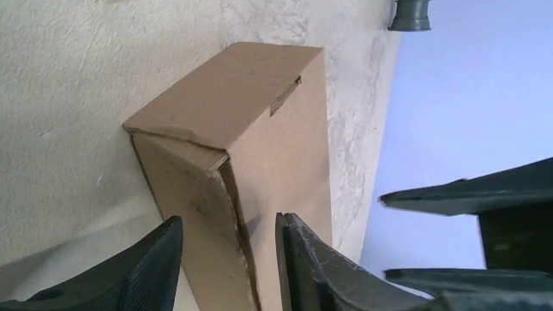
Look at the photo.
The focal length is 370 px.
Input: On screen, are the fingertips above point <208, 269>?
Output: yes
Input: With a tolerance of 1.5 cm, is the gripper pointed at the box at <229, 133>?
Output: no
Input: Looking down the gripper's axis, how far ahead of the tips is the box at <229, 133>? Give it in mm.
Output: 13 mm
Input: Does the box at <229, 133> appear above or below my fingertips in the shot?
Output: above
